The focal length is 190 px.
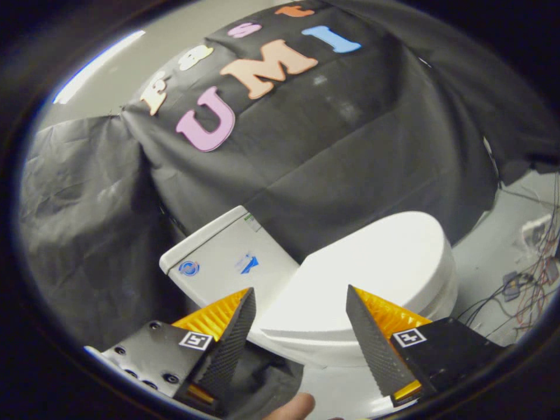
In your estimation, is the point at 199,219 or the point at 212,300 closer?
the point at 212,300

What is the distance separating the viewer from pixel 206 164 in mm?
799

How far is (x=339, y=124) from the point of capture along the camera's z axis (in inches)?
24.35

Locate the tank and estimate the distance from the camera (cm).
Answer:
[223,257], 47.2 cm

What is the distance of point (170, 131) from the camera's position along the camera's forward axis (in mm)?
800

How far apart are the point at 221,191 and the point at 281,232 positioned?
334mm

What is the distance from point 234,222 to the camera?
0.567 metres

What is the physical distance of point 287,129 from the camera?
67.2cm

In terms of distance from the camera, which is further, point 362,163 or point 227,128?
point 227,128

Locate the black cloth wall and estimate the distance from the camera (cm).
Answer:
(334, 146), 64.8 cm

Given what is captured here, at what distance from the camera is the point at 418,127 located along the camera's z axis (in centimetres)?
53.7

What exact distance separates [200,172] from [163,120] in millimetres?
464

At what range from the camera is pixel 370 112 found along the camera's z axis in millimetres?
574

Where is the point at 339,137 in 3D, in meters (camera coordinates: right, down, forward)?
(0.212, -0.311, 0.634)

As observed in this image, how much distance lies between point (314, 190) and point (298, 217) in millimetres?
139

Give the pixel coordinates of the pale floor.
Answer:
[486, 250]

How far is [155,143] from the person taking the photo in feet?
2.752

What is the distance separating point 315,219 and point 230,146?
19.64 inches

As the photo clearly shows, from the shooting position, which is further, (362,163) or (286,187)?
(286,187)

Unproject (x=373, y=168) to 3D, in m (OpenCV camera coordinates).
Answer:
(0.339, -0.179, 0.633)
